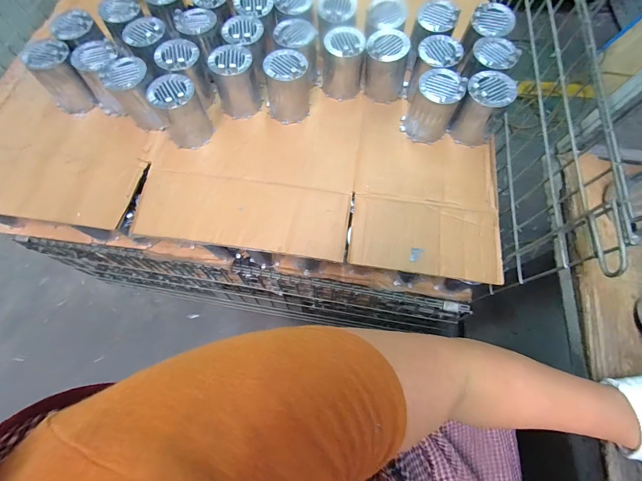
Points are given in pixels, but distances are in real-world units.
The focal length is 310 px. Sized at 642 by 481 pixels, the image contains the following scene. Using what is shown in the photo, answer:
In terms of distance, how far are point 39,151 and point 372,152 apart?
0.729 metres

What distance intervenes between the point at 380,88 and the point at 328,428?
2.289 ft

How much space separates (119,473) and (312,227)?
0.511 metres

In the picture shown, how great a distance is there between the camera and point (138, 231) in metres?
0.608

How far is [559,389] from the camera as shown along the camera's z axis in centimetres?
30.0

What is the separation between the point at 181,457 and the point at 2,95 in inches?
39.99

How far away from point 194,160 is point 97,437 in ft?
2.065

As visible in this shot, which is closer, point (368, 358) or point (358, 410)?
point (358, 410)

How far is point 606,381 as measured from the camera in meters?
0.353

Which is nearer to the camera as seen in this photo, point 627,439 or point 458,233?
point 627,439

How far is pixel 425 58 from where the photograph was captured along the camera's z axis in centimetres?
61.2

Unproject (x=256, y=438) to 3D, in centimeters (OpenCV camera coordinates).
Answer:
(-2.6, 7.9, 12.3)

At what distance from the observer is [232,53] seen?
61.6 centimetres

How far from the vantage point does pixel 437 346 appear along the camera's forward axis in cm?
26.7

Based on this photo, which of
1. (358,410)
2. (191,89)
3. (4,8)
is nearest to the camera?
(358,410)

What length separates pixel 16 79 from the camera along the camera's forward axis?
0.741 metres

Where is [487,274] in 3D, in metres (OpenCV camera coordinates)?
(0.301, 0.061, 0.558)

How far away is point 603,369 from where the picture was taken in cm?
36.9

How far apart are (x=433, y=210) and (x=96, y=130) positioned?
74.2cm

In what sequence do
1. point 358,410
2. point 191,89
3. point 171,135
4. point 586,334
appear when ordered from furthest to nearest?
point 171,135
point 191,89
point 586,334
point 358,410

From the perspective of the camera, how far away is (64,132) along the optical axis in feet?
2.250

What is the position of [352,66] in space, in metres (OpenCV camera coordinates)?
(0.066, -0.371, 0.655)
